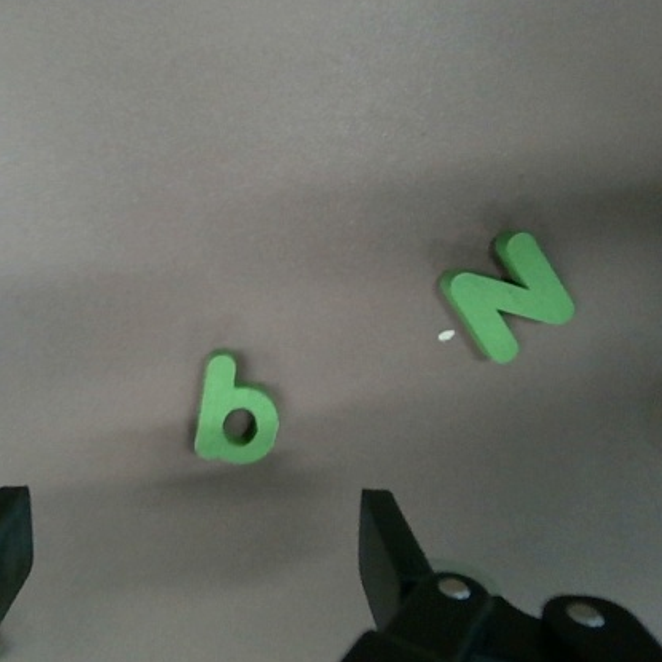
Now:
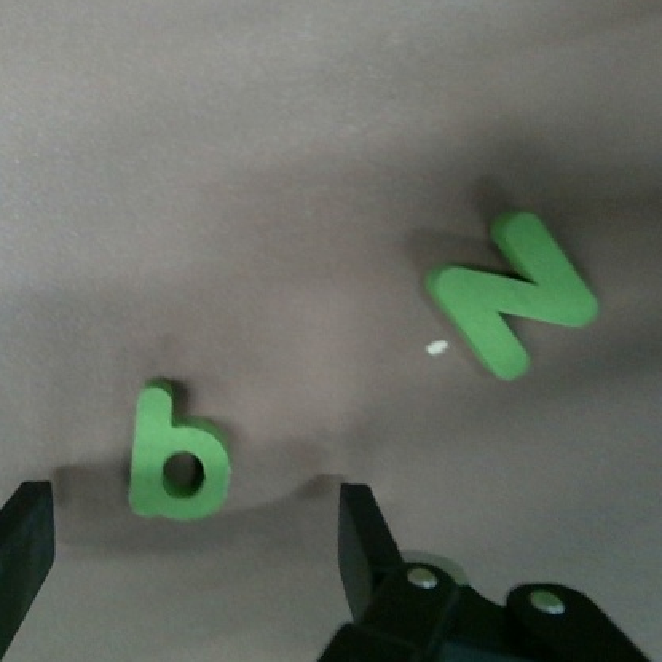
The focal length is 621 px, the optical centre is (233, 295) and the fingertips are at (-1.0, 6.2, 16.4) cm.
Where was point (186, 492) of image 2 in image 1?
[242, 440]
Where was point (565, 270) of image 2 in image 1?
[551, 279]
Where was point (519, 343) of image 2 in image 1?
[511, 335]
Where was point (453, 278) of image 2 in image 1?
[464, 281]
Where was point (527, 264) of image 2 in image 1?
[522, 272]
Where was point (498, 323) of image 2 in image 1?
[497, 318]
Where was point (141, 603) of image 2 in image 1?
[196, 530]
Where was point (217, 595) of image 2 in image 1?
[260, 526]
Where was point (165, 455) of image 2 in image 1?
[226, 410]
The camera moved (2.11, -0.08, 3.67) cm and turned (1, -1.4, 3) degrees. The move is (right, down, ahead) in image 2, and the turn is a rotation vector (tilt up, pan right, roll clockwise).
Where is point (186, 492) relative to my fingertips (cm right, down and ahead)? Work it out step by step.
Match in image 1: (242, 440)
Lens distortion: small
Without the rotation = (242, 440) rotated by (-1, 1.4, -3) degrees = (265, 451)
Shift in x = 265 - 186 = 79 px
Pixels from centre = 265 - 233 = 32 px
Depth = (focal length × move right - pixels from centre × move ahead) / shift = (621 × 2.11 - 32 × 3.67) / 79 = (1310.31 - 117.44) / 79 = 1192.87 / 79 = 15.1 cm
Right of the camera = (x - centre x) × depth / focal length = (186 - 233) × 15.1 / 621 = -1.1 cm
Down from the camera = (y - centre y) × depth / focal length = (492 - 295) × 15.1 / 621 = 4.8 cm
Offset = (right, down, depth) - fingertips = (-1.1, 4.8, 15.1) - (-1.0, 6.2, 16.4) = (-0.1, -1.4, -1.3) cm
Between the fingers? maybe
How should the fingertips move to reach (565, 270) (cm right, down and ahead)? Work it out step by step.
Match in image 1: (551, 279)
Lens distortion: small
Without the rotation = (551, 279) rotated by (-1, 1.4, -3) degrees = (569, 272)
Shift in x = 569 - 565 = 4 px, too small to triangulate
Depth ≈ 14.5 cm
Right of the camera = (x - centre x) × depth / focal length = (565 - 233) × 14.5 / 621 = 7.8 cm
Down from the camera = (y - centre y) × depth / focal length = (270 - 295) × 14.5 / 621 = -0.6 cm
Offset = (right, down, depth) - fingertips = (7.8, -0.6, 14.5) - (-1.0, 6.2, 16.4) = (8.8, -6.8, -1.9) cm
Between the fingers? no
